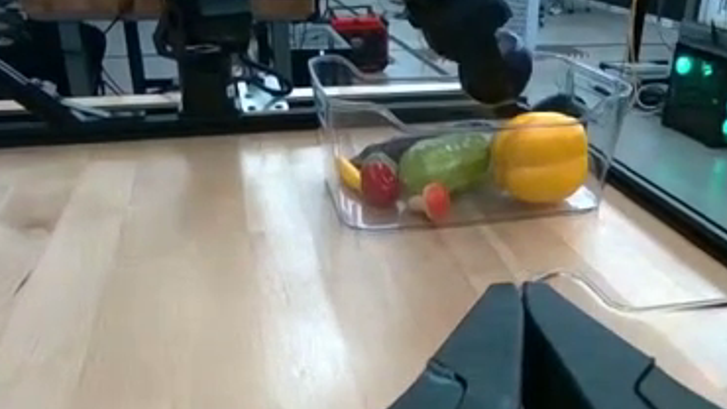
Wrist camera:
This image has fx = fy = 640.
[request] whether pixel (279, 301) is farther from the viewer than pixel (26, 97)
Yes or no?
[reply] no
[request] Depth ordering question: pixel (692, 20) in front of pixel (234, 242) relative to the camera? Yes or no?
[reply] no
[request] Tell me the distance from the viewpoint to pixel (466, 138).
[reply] around 52.7 cm
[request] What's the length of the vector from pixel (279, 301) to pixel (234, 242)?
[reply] around 9.9 cm
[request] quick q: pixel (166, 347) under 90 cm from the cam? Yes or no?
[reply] yes
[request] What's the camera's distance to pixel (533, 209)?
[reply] around 54.4 cm
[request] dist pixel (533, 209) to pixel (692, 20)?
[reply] around 431.9 cm
